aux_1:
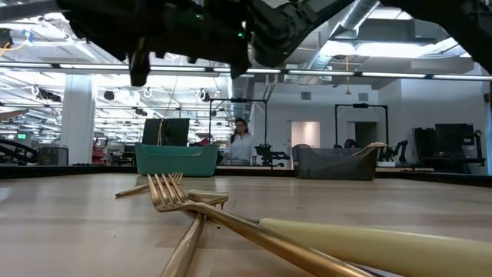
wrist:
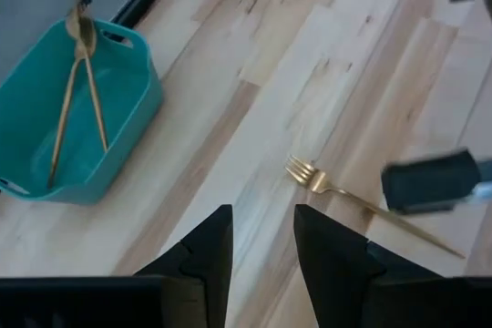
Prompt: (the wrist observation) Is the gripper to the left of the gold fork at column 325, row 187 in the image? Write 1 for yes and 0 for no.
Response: 1

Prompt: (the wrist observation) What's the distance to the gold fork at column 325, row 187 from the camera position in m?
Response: 0.314 m

